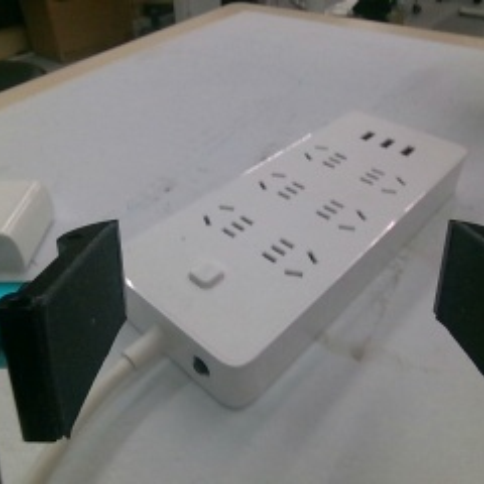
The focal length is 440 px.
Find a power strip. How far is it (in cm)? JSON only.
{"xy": [249, 269], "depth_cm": 19.3}
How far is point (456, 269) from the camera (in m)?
0.099
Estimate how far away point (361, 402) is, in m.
0.177
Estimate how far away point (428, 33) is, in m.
0.571
